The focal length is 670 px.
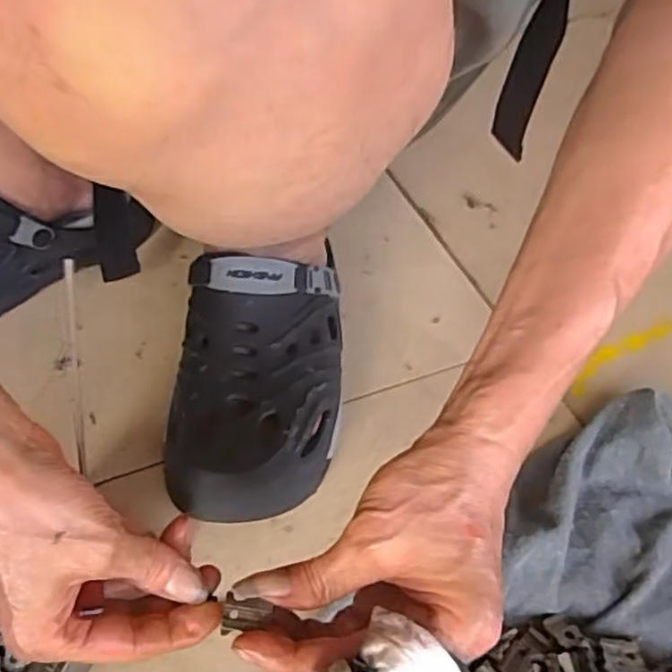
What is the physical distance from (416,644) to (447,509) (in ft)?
0.186

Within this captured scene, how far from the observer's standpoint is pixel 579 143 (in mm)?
356

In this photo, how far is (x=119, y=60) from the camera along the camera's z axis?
0.391 feet

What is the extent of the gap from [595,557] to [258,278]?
281 mm

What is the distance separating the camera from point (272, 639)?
266 mm

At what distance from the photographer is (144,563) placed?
0.270 meters

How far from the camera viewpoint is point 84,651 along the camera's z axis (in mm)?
251

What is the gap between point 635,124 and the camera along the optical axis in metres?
0.339

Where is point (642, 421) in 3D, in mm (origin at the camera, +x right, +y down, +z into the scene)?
(202, 67, 501)

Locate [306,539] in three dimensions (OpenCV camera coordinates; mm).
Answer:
(-23, 140, 439)

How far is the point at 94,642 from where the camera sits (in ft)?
0.832

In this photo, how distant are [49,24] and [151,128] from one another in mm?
26

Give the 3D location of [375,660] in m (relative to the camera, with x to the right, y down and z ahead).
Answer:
(0.014, 0.125, 0.243)

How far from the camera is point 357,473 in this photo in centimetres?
47.9

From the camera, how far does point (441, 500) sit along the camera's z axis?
10.97 inches
